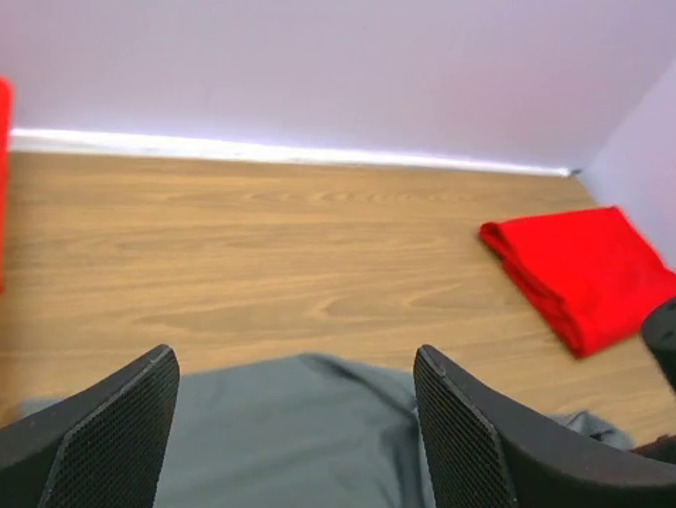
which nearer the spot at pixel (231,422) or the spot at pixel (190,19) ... The spot at pixel (231,422)
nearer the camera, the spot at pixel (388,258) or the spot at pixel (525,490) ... The spot at pixel (525,490)
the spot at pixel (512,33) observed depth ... 72.7 cm
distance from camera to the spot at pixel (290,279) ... 59.2 cm
